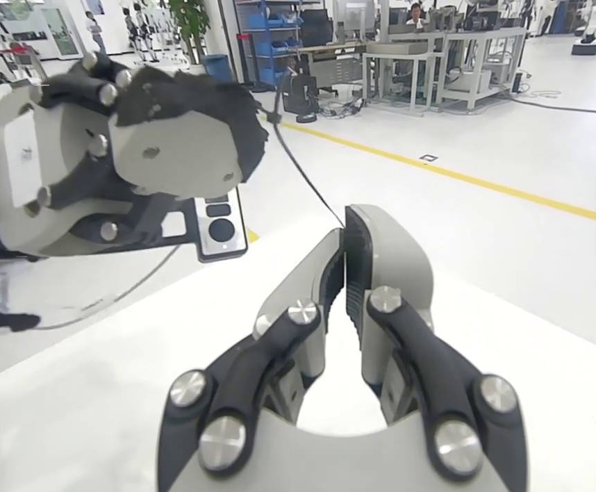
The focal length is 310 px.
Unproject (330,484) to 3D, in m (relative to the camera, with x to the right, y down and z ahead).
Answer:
(0.006, 0.039, 0.054)

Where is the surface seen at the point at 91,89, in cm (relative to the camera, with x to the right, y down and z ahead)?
(-7.8, -6.1, 12.8)

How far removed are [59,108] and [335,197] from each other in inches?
79.54

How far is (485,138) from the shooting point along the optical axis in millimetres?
2603

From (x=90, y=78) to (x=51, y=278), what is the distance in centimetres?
206.4

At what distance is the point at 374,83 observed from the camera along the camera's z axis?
3.875 metres

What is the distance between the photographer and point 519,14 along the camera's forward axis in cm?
332.3

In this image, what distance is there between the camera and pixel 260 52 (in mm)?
4358

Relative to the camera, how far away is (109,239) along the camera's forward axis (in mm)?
142

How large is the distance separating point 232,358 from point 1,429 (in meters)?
0.441

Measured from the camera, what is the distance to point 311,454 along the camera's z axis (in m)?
0.058

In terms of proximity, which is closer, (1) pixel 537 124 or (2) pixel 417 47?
(1) pixel 537 124

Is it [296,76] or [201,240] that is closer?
[201,240]

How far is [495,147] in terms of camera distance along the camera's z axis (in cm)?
244.3

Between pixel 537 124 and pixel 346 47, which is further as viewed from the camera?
pixel 346 47

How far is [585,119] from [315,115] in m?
2.891

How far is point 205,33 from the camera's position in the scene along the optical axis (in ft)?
15.203
